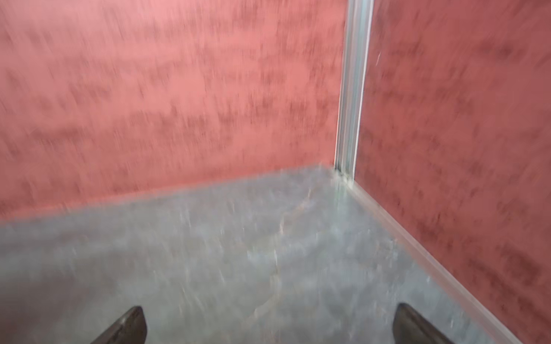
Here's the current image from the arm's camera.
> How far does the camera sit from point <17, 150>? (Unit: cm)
40.5
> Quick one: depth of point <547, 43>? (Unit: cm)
22.9
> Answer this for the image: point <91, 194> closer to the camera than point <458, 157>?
nope
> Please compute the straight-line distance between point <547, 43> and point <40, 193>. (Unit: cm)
71.8
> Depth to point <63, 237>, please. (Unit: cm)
37.6
